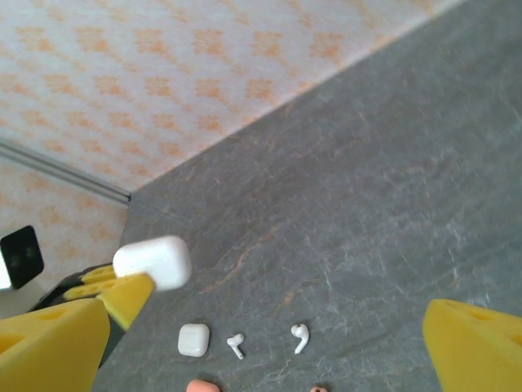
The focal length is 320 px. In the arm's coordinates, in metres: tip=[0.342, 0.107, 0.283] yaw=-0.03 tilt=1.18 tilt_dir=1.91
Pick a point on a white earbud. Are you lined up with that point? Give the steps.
White earbud: pixel (299, 330)
Where the gripper would land if it went straight down: (479, 370)
Offset right in the picture ≈ -0.166 m
Offset up in the picture ≈ 0.050 m
Picture right, in the arm's axes = (cos(yaw), sin(yaw)) = (cos(-0.03), sin(-0.03)) = (1.000, -0.030)
Picture up, in the arm's axes = (-sin(yaw), cos(yaw)) = (0.030, 1.000)
Move = offset right * picture right + offset up * picture up = -0.166 * (1.000, -0.030) + 0.050 * (0.030, 1.000) = (-0.165, 0.055) m
Target = tip + move = (0.342, 0.107) + (-0.165, 0.055) = (0.177, 0.162) m
Length of the move = sqrt((-0.165)^2 + 0.055^2) = 0.174 m
Lined up (within 0.02 m)? 0.174 >= 0.02, so no
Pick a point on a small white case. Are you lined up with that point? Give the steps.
Small white case: pixel (194, 335)
Where the gripper would land if it went straight down: (479, 370)
Offset right in the picture ≈ -0.349 m
Offset up in the picture ≈ 0.065 m
Picture right, in the arm's axes = (cos(yaw), sin(yaw)) = (cos(-0.03), sin(-0.03)) = (1.000, -0.030)
Picture up, in the arm's axes = (-sin(yaw), cos(yaw)) = (0.030, 1.000)
Move = offset right * picture right + offset up * picture up = -0.349 * (1.000, -0.030) + 0.065 * (0.030, 1.000) = (-0.347, 0.075) m
Target = tip + move = (0.342, 0.107) + (-0.347, 0.075) = (-0.005, 0.182) m
Length of the move = sqrt((-0.347)^2 + 0.075^2) = 0.355 m
Lined up (within 0.02 m)? 0.355 >= 0.02, so no
